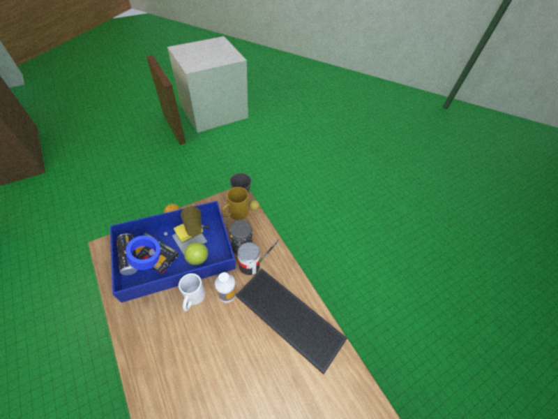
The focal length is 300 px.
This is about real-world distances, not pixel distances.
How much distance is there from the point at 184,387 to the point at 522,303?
89.28 inches

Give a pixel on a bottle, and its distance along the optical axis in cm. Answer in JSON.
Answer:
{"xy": [225, 288], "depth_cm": 90.9}

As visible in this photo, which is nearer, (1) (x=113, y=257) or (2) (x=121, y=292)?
(2) (x=121, y=292)

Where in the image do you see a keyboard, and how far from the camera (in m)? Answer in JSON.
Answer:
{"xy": [292, 320], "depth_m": 0.949}

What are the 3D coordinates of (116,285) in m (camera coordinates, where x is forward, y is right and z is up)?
(0.947, -0.513, -0.242)

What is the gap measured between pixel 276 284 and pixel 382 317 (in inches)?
47.54

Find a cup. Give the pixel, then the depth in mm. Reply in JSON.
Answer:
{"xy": [240, 181], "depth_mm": 1250}

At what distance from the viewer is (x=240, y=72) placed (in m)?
2.625

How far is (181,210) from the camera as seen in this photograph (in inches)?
43.55

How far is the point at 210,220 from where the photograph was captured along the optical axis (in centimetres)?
117.1

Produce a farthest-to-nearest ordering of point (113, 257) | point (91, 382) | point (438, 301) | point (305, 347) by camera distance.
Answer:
point (438, 301) → point (91, 382) → point (113, 257) → point (305, 347)

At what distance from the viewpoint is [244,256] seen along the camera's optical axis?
96.8 centimetres

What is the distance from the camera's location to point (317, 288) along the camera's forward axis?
2007mm

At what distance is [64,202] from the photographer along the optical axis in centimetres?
229.6

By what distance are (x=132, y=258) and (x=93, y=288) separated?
1275mm

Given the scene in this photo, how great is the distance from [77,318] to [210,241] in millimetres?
1296

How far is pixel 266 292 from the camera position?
997 mm

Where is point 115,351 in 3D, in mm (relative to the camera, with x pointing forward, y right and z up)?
(881, -481, -418)

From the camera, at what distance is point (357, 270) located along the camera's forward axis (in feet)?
6.905

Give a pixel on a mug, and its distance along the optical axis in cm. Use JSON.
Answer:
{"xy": [189, 287], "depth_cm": 100.1}

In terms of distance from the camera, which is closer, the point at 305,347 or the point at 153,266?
the point at 305,347
